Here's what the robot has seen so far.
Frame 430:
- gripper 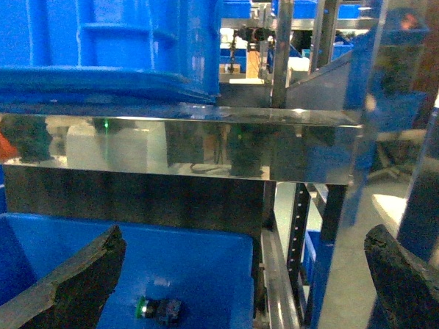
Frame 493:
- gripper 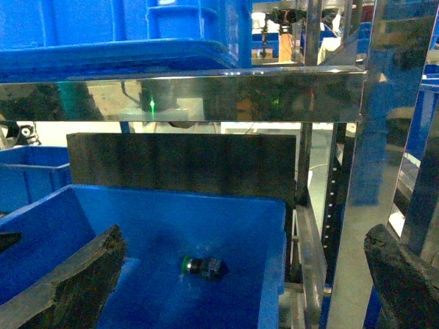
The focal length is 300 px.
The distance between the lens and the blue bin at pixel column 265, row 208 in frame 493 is 54.0 centimetres.
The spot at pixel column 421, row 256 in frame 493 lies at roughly 29.4 centimetres from the camera.
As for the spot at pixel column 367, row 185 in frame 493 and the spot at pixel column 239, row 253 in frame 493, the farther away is the spot at pixel column 239, row 253 in frame 493.
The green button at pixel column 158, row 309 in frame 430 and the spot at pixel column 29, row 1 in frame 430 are 48.5 centimetres apart.
